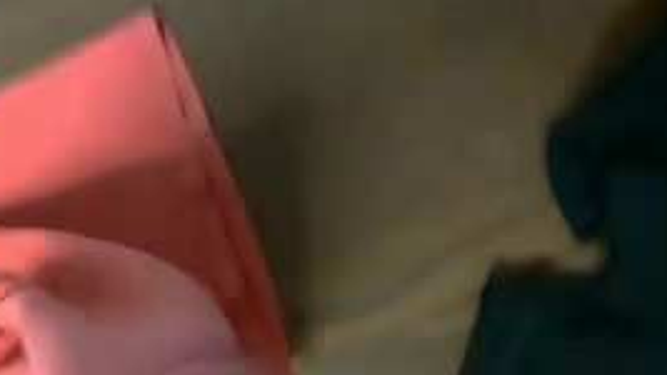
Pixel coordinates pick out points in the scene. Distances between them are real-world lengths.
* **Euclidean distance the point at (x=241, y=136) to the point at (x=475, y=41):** 4.8 inches
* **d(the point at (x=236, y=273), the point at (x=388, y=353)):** 3.2 inches
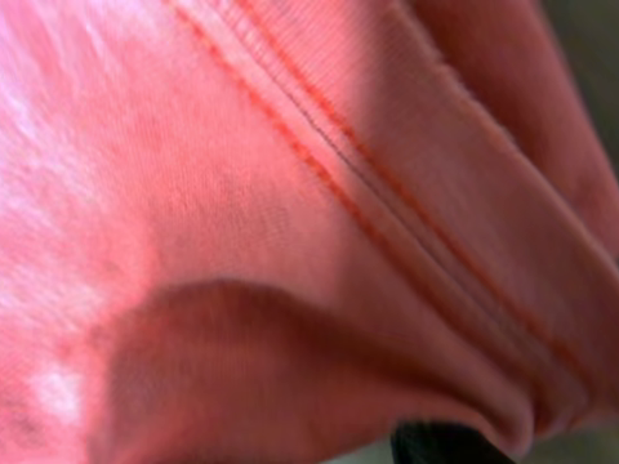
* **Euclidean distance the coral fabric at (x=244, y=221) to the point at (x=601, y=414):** 4.1 inches
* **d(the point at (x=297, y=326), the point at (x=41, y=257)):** 2.6 inches
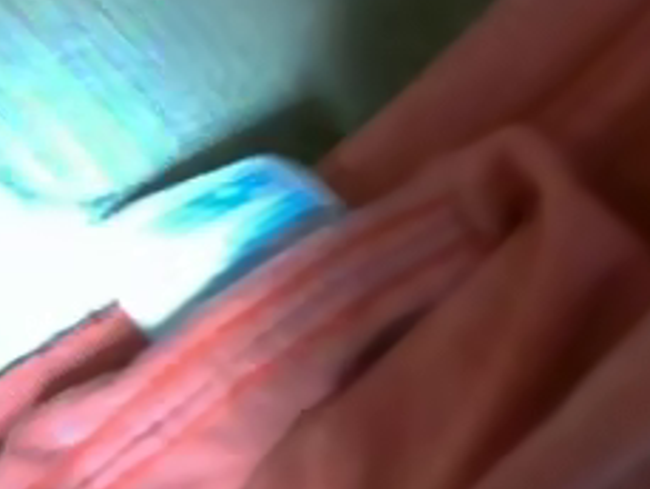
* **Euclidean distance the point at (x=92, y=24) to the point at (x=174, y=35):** 0.4 inches
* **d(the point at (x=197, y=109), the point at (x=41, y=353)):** 1.7 inches
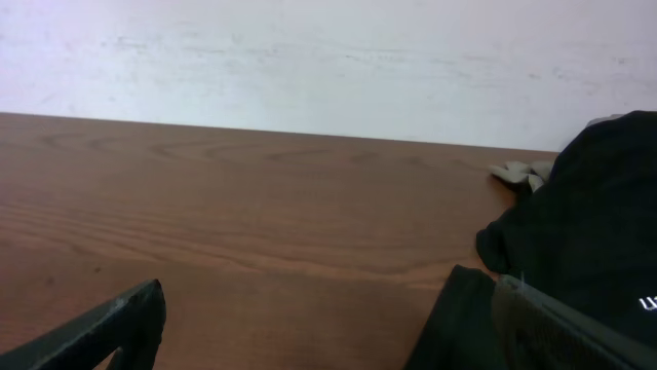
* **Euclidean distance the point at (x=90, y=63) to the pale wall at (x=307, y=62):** 15.4 inches
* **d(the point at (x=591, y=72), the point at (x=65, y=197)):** 30.1 inches
